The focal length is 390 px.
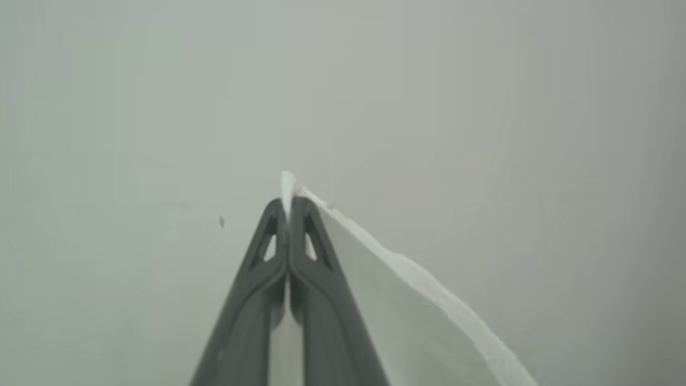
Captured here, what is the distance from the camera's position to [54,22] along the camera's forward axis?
0.266 metres

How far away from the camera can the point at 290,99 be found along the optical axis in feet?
1.173

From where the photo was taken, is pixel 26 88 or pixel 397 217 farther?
pixel 397 217

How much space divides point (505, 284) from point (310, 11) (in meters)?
0.401

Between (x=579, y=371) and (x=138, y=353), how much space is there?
25.03 inches

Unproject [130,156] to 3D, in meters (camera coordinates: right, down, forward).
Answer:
(-0.180, -0.031, 0.307)

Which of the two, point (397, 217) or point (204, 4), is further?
point (397, 217)

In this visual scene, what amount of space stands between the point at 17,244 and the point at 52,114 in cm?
11.3

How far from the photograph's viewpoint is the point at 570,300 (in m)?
0.603

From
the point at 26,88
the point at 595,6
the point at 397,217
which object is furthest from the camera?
the point at 595,6

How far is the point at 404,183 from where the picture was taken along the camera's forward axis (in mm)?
425

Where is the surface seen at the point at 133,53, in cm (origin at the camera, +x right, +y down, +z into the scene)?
(-17.0, -11.5, 29.5)

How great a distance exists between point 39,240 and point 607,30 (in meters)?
0.706

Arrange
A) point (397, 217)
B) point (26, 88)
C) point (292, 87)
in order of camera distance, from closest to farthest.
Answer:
point (26, 88), point (292, 87), point (397, 217)

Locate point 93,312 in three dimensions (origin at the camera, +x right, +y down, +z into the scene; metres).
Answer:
(-0.223, 0.108, 0.313)

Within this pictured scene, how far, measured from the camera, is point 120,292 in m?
0.320

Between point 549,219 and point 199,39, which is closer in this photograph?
point 199,39

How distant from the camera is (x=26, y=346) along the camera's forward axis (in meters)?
0.293

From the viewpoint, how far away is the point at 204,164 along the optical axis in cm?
33.4

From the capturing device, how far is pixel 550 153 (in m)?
0.568

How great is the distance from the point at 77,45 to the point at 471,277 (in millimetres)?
474

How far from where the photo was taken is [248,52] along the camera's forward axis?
0.334 m

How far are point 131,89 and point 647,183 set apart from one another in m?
0.720
